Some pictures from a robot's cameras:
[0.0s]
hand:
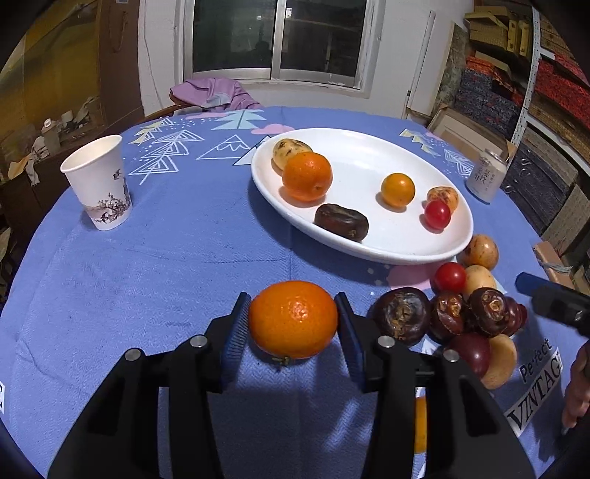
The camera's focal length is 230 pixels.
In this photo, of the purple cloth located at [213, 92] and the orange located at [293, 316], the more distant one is the purple cloth.
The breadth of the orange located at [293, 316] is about 4.3 centimeters.
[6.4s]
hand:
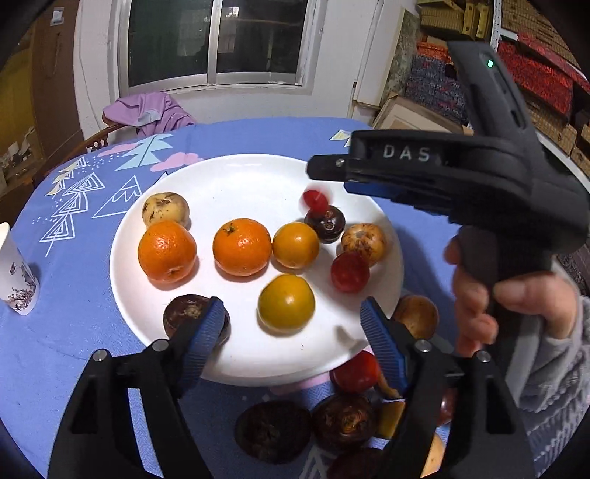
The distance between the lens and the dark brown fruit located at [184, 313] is 12.2 centimeters.
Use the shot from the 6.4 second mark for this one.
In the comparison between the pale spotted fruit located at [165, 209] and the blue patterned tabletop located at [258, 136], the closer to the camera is the pale spotted fruit.
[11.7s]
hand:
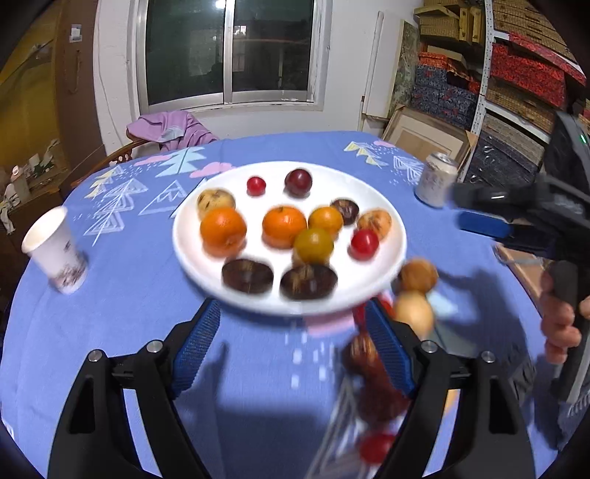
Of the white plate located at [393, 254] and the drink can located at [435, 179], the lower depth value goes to the white plate.
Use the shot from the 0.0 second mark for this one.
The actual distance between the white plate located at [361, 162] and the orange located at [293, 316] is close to 27.0 centimeters.
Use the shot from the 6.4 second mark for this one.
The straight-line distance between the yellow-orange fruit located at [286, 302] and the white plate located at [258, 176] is 18.1 centimeters.
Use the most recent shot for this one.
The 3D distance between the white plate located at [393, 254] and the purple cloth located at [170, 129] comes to 102.7 centimeters.
